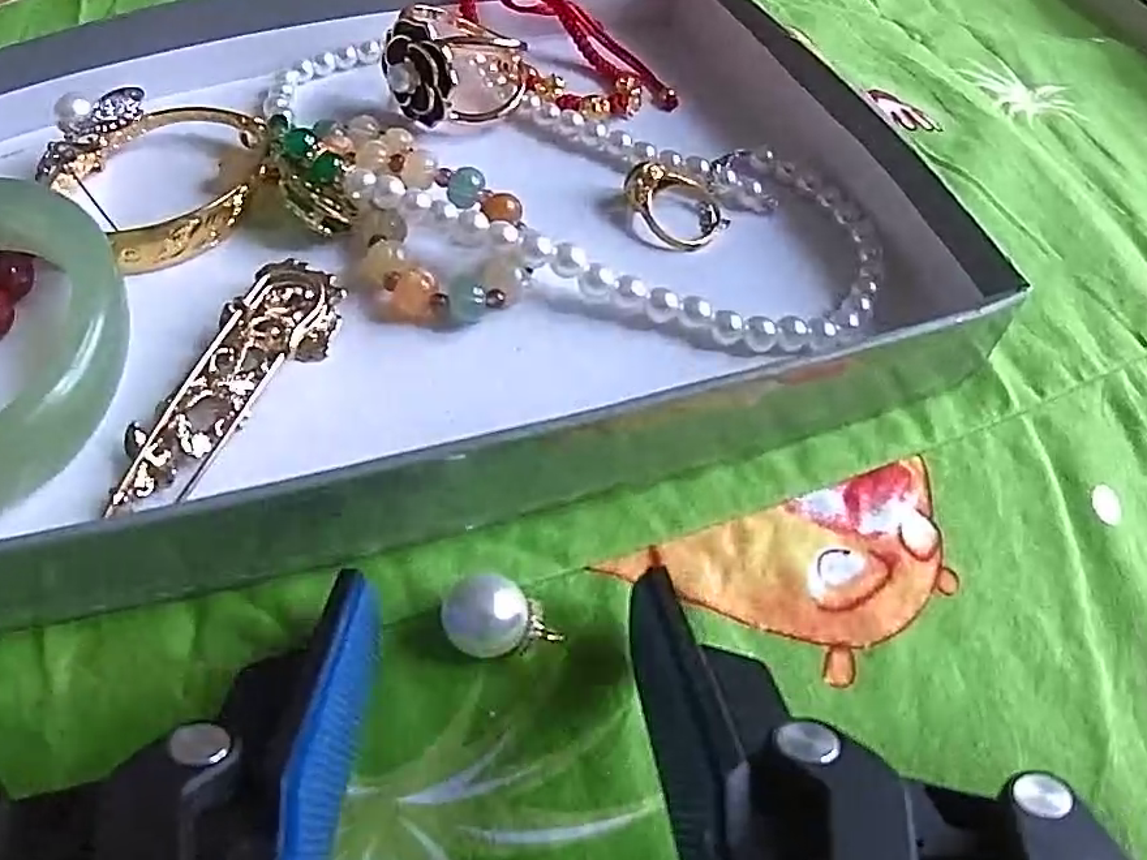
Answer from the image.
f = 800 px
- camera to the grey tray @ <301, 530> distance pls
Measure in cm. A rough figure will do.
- 12cm
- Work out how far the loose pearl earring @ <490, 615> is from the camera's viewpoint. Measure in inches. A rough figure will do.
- 5in
